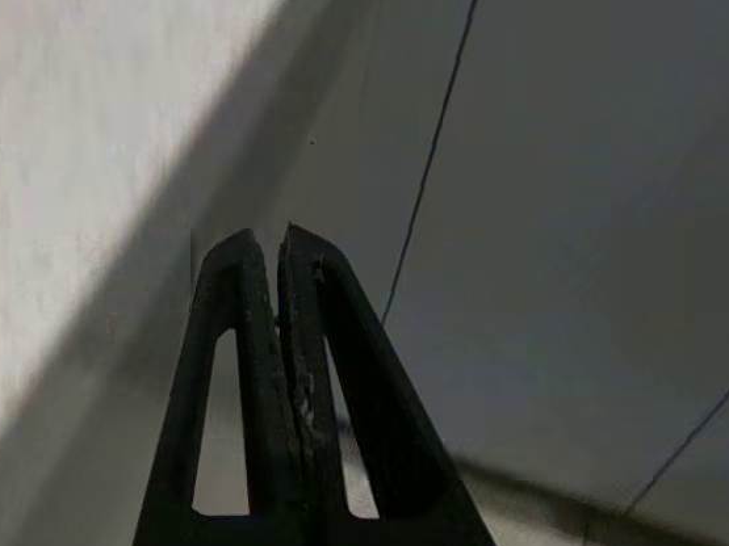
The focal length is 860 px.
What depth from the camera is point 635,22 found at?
0.62 m

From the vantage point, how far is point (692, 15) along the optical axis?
2.009 ft

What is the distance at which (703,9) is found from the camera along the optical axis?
0.61 metres

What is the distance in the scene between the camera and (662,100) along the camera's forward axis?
2.176 ft

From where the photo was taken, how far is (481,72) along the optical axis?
672 mm

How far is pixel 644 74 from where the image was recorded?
0.65 m

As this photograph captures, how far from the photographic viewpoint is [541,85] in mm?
673

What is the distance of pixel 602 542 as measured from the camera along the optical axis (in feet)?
3.68

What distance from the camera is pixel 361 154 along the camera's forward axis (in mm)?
743
